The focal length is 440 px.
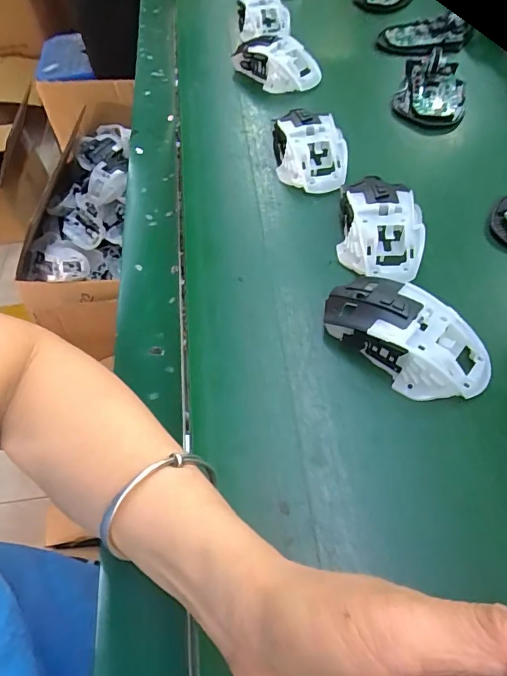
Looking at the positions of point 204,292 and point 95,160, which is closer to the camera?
point 204,292

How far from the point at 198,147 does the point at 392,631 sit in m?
0.45

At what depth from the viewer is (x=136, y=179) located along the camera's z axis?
438 mm

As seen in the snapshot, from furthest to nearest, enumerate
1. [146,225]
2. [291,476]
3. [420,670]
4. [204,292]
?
[146,225]
[204,292]
[291,476]
[420,670]

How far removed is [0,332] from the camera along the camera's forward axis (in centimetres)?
25.4

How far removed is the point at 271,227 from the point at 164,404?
0.18m

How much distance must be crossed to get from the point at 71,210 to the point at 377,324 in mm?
773

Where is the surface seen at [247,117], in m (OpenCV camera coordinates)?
(-0.007, -0.241, 0.475)

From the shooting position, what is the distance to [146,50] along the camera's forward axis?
0.57 metres

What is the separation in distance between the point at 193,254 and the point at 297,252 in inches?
3.59

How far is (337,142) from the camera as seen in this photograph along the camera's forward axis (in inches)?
15.75

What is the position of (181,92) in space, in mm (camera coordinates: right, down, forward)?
(-87, -296, 526)

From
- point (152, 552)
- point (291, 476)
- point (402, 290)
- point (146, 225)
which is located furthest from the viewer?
point (146, 225)

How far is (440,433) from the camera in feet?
0.89

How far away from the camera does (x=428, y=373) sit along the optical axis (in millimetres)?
278

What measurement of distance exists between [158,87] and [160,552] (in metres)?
0.53

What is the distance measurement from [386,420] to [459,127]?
1.150 feet

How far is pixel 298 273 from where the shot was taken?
13.96 inches

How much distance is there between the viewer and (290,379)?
307 mm

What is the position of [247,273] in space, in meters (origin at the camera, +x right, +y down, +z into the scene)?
(-0.005, -0.054, 0.363)

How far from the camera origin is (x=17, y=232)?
1.39 m

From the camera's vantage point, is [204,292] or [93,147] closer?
[204,292]

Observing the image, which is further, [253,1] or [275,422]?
[253,1]
